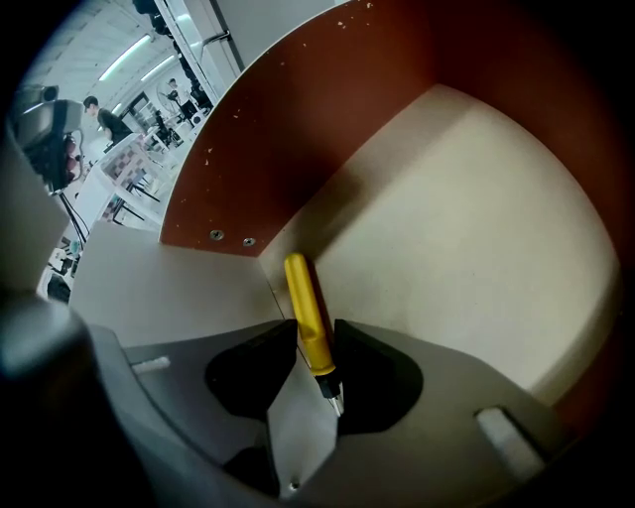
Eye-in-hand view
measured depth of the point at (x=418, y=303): 9.0 cm
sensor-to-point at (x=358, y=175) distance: 11.9 cm
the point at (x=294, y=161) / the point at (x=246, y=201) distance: 4.9 cm
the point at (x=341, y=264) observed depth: 12.2 cm
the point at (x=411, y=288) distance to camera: 9.4 cm
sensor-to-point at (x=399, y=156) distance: 10.2 cm
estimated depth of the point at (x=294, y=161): 10.3 cm
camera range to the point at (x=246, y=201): 11.1 cm
